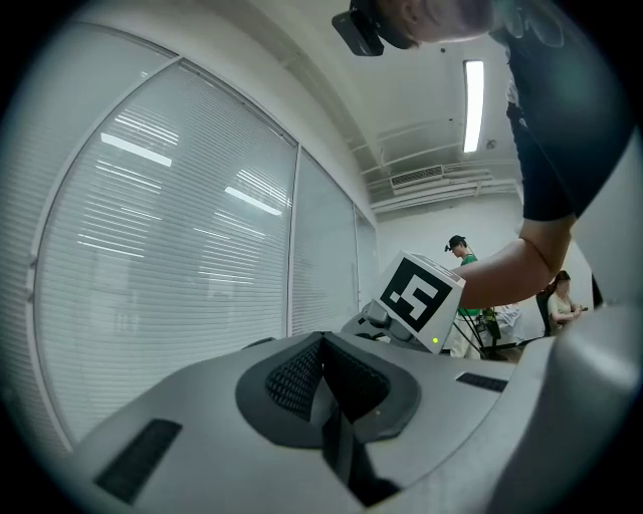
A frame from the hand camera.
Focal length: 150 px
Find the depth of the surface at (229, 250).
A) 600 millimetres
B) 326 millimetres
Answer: A
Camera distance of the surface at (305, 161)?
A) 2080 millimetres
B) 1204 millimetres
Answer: B
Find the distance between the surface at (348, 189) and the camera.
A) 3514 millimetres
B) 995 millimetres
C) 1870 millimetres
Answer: C
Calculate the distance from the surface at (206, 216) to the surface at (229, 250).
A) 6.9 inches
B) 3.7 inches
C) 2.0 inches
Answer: A
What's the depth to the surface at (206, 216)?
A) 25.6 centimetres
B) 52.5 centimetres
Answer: B
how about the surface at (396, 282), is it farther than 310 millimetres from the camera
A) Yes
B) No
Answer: B
